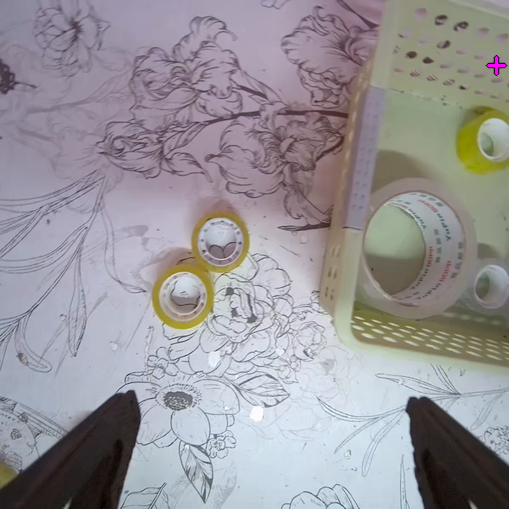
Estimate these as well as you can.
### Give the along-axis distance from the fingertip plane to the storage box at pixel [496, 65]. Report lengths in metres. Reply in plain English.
0.183 meters forward.

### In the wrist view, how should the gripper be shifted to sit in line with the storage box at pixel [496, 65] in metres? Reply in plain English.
Correction is 0.166 meters to the right and 0.106 meters up.

